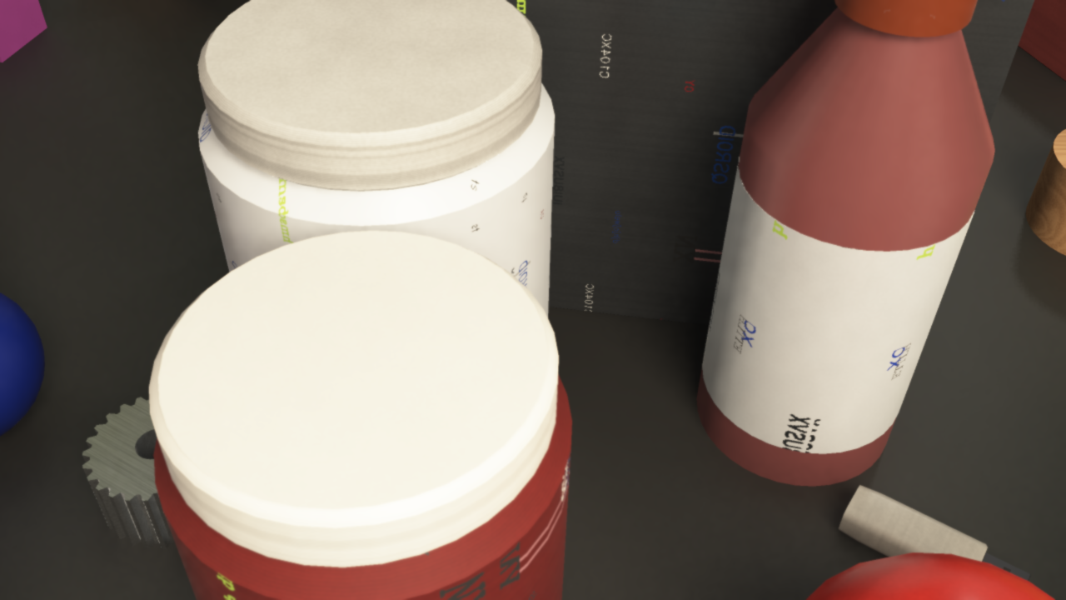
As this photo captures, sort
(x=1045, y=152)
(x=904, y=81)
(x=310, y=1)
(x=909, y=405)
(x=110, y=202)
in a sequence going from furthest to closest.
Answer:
(x=1045, y=152) > (x=110, y=202) > (x=909, y=405) > (x=310, y=1) > (x=904, y=81)

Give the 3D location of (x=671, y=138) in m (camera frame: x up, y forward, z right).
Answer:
(0.047, 0.306, 0.040)

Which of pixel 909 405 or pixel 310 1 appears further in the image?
pixel 909 405

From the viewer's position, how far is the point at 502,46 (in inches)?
9.61

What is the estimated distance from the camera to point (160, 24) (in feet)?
1.643

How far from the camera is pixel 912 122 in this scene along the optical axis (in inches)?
9.09

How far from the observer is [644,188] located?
0.319 meters

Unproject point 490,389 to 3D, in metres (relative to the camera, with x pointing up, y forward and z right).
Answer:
(-0.016, 0.184, -0.007)

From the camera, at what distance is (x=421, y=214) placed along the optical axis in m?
0.228

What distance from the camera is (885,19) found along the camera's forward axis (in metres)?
0.223

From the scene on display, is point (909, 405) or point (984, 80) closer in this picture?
point (984, 80)

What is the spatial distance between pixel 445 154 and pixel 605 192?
107 mm

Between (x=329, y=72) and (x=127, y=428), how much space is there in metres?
0.122

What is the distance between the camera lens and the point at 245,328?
195mm

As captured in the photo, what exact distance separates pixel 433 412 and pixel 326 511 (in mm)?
26

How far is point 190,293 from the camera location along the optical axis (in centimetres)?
36.2

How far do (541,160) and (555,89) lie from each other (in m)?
0.060

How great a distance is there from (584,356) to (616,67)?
9.7cm

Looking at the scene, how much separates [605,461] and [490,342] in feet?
0.420

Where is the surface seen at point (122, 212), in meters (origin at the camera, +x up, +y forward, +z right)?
(0.033, 0.395, -0.154)

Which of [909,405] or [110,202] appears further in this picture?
[110,202]

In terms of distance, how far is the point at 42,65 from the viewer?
472 mm

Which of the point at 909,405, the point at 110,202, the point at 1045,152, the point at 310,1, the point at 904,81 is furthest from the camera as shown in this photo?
the point at 1045,152
